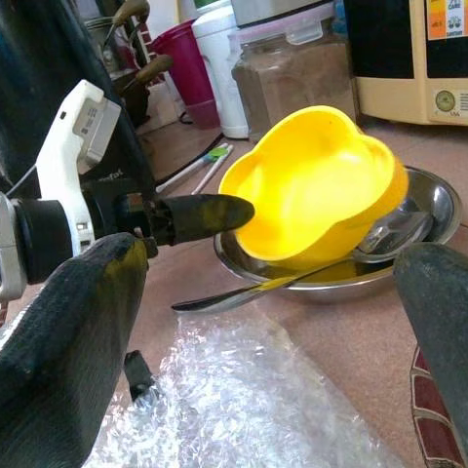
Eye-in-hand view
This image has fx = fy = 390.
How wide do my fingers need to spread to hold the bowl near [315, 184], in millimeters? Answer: My estimate is 102 millimeters.
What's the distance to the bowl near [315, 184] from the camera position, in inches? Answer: 10.7 inches.
